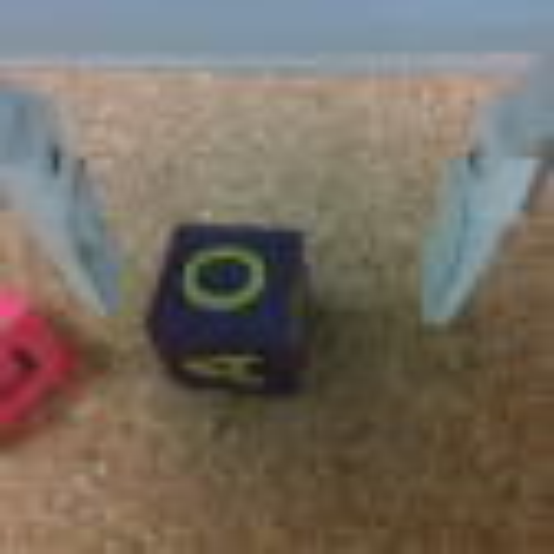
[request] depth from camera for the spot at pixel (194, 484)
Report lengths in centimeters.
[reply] I'd estimate 18.1 centimeters.
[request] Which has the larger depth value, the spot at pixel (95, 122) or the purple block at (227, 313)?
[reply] Farther: the spot at pixel (95, 122)
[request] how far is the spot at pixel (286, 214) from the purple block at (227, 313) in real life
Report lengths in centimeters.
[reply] Around 6.7 centimeters, point to point.
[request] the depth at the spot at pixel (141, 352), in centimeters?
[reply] The camera is 20.5 centimeters from the spot at pixel (141, 352).
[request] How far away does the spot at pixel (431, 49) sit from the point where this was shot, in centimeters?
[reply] I'd say 26.2 centimeters.
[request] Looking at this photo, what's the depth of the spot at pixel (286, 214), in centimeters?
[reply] About 22.8 centimeters from the camera.
